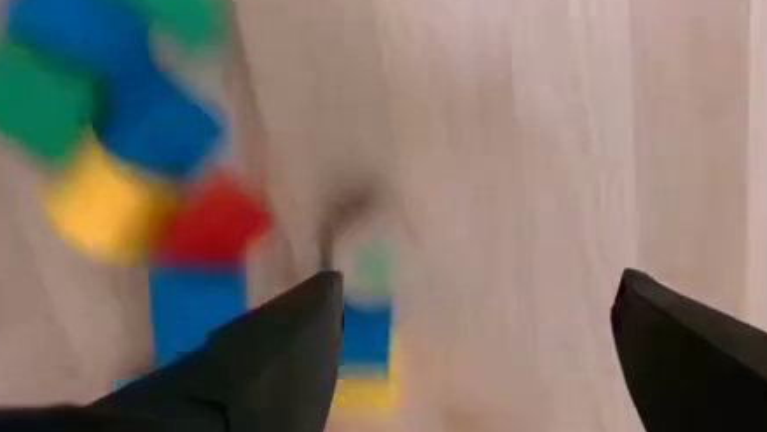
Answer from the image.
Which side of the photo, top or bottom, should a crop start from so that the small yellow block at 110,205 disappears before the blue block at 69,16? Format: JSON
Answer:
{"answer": "bottom"}
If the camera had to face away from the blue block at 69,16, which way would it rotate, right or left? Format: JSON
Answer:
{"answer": "right"}
